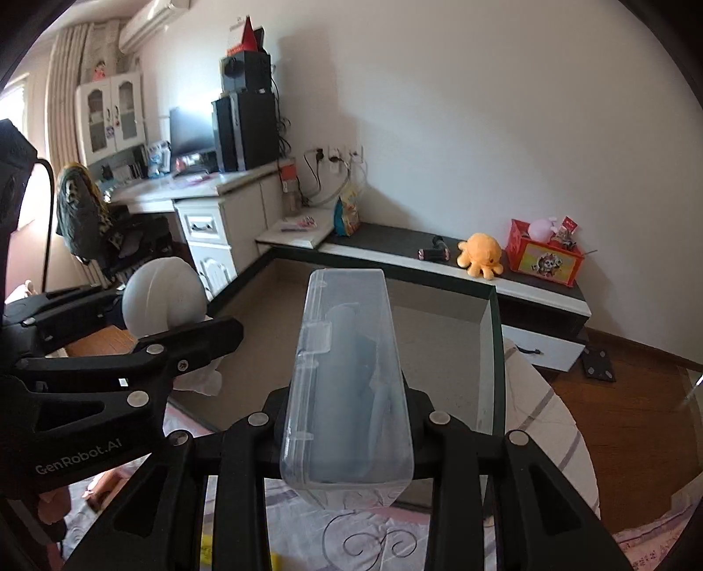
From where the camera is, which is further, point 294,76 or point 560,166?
point 294,76

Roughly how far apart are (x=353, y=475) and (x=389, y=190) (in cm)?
126.5

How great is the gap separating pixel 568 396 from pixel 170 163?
2787 millimetres

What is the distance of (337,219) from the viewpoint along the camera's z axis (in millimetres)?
1157

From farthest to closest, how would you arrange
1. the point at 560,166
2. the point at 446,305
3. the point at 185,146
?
1. the point at 185,146
2. the point at 560,166
3. the point at 446,305

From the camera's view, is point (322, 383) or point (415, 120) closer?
point (322, 383)

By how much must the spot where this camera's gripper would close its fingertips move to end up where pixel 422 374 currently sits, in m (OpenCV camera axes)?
(0.071, 0.034, 0.116)

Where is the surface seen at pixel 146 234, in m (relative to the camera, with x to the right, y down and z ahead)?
(-1.290, -0.424, 1.354)

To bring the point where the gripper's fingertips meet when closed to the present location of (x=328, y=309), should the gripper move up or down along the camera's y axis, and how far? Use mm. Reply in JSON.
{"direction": "up", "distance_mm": 33}

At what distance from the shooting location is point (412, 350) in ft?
0.88

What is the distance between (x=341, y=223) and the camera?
115.8 cm

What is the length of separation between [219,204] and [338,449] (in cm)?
103.2

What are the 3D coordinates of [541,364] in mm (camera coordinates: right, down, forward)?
(869, 283, 951)

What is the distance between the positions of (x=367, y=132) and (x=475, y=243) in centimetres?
67.8

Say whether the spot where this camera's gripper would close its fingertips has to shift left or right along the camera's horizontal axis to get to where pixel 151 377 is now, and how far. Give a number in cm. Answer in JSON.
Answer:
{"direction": "left", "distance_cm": 6.7}

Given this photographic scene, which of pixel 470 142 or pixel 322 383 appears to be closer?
pixel 322 383

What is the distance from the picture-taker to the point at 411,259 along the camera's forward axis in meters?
1.02

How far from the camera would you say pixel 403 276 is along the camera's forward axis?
30.0cm

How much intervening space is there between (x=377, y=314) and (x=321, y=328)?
0.073ft

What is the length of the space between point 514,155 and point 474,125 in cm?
21.4

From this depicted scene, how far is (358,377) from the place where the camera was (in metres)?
0.09

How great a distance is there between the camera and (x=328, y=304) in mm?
107

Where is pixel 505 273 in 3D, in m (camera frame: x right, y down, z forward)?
(0.633, -0.107, 0.942)

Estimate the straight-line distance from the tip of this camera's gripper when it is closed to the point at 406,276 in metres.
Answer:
0.19

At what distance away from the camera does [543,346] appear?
89.5 centimetres

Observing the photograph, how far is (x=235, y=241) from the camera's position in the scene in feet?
3.38

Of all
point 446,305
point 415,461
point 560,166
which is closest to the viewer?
point 415,461
